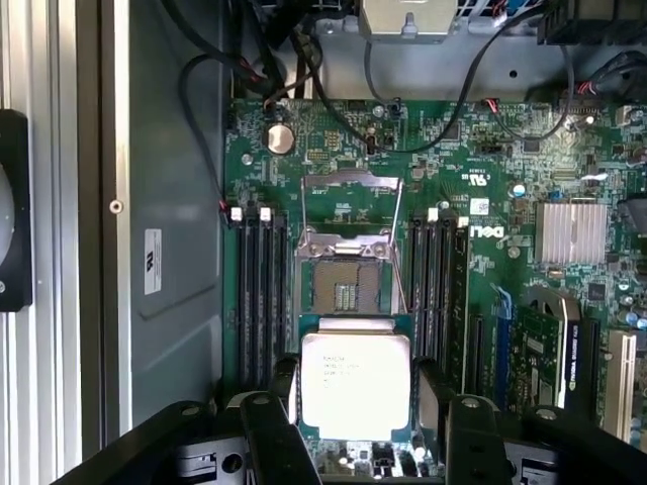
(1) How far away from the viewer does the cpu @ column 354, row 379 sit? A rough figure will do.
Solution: ~6 in.
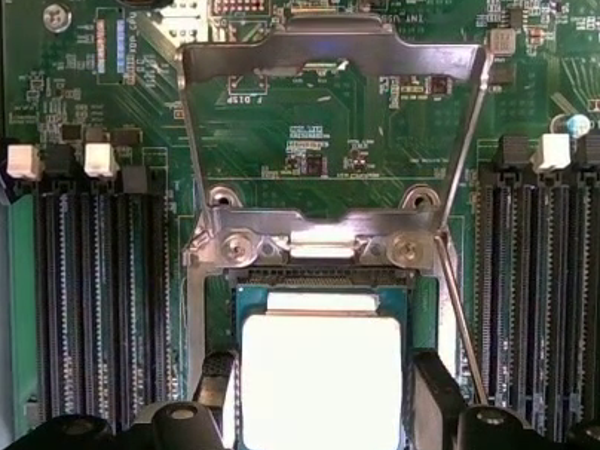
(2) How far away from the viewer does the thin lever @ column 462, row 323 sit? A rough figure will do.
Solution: ~7 in.
